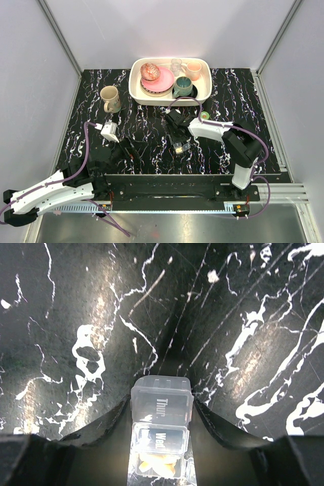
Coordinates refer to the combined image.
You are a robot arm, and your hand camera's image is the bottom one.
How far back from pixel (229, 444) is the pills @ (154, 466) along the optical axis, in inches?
3.0
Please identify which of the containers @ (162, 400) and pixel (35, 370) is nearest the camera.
containers @ (162, 400)
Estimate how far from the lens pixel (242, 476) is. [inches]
2.2
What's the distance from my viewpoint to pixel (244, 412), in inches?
6.0
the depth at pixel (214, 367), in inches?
5.5
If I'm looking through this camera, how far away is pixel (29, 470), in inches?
1.5
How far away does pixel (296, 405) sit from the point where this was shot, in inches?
5.8
